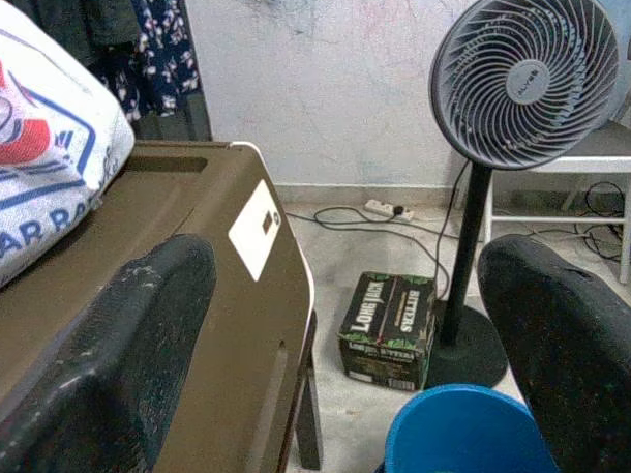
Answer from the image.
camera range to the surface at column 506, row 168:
63.2 cm.
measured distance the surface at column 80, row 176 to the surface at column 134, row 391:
26.4 cm.
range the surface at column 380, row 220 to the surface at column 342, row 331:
61.2 cm.
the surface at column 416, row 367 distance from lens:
88.2 cm.
